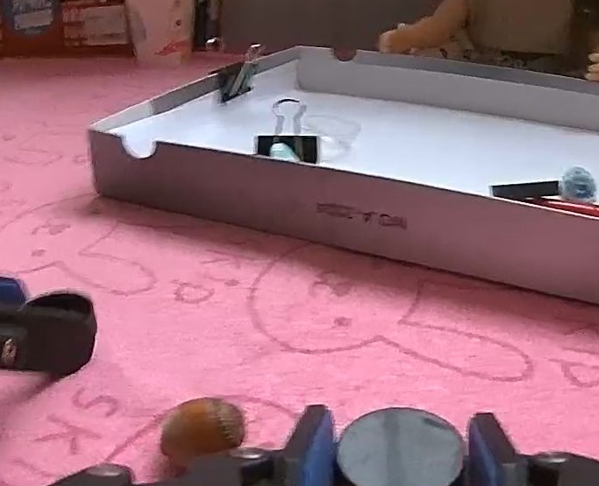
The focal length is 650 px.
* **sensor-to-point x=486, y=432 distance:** 120mm
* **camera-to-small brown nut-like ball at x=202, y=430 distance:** 156mm
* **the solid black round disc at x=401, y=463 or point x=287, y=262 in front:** the solid black round disc at x=401, y=463
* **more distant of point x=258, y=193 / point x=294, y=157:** point x=294, y=157
